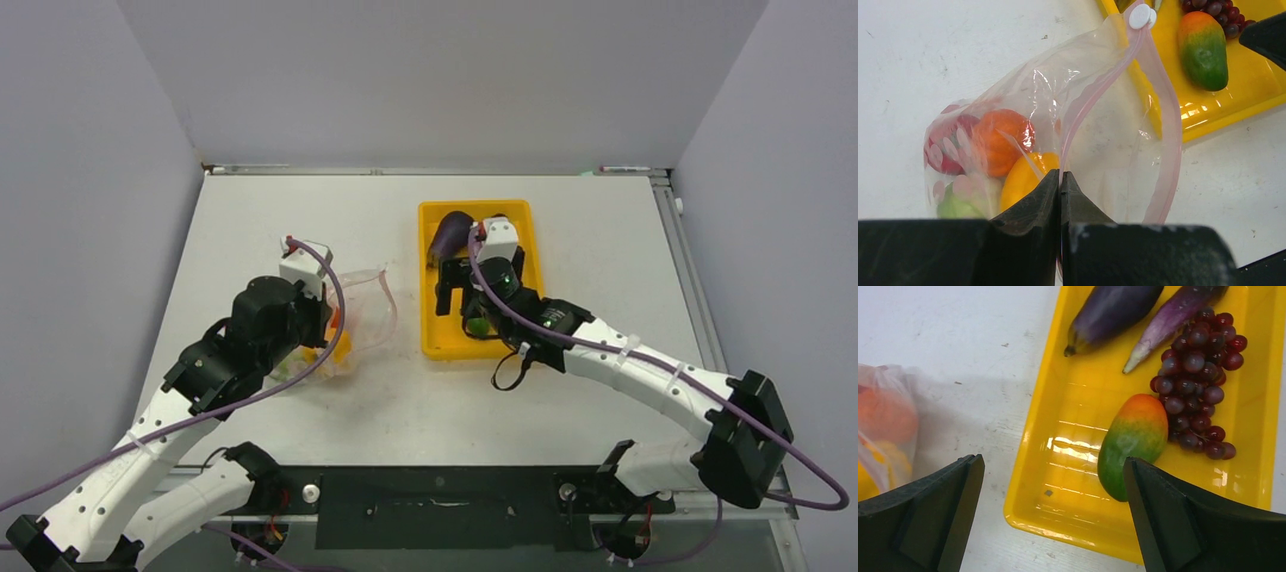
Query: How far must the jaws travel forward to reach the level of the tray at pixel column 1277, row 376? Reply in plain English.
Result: To be level with the tray at pixel column 1277, row 376, the gripper must still advance 11.8 centimetres.
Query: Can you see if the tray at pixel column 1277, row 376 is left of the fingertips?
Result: Nope.
